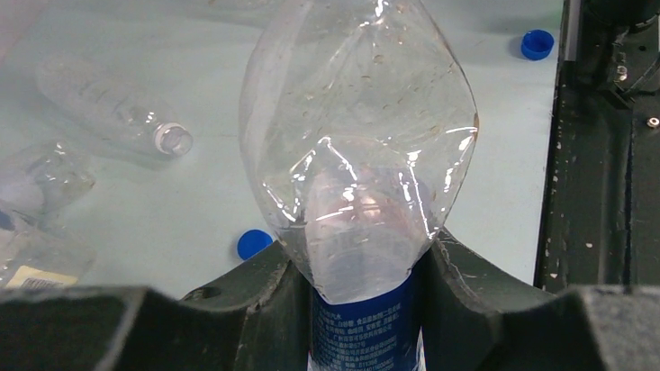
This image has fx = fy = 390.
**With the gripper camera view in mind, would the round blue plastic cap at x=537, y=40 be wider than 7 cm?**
nope

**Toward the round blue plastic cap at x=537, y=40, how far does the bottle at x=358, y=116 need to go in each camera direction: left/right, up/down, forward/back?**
right by 16.8 cm / up by 12.1 cm / forward by 30.3 cm

